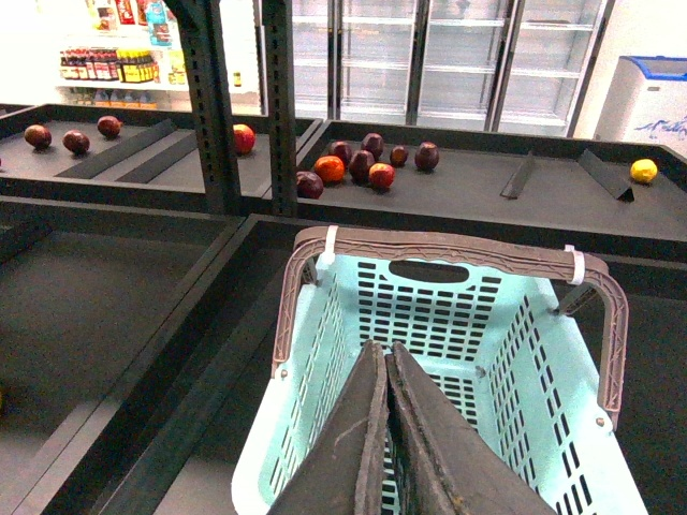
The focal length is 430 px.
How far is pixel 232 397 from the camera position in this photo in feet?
1.920

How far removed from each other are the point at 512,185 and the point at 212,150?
868mm

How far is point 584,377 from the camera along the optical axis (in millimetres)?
376

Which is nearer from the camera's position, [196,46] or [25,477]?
[25,477]

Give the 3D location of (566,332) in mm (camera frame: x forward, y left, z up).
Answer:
(426, -223, -69)

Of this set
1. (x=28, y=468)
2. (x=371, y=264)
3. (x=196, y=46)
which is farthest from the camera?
(x=196, y=46)

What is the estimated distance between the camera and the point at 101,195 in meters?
1.049

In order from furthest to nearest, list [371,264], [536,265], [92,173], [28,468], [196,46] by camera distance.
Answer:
[92,173]
[196,46]
[371,264]
[28,468]
[536,265]

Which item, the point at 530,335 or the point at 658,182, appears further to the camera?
the point at 658,182

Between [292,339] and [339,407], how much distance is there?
0.325 meters

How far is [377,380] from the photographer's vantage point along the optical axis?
3.29 inches

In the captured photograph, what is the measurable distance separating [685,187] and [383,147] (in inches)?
36.89

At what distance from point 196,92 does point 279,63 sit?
178 mm

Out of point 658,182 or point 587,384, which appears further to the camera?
point 658,182

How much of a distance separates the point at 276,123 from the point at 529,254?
1.959 ft

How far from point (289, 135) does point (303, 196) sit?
0.294 metres

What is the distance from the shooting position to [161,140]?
5.440 ft

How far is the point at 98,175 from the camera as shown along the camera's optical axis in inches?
52.50

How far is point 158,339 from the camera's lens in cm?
59.7

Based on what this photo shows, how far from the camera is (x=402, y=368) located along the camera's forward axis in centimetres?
8.8

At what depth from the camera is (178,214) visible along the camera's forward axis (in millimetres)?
944

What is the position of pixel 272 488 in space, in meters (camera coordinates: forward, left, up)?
(0.340, 0.057, -0.181)

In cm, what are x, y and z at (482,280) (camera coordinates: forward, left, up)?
(57.5, -18.7, -2.4)
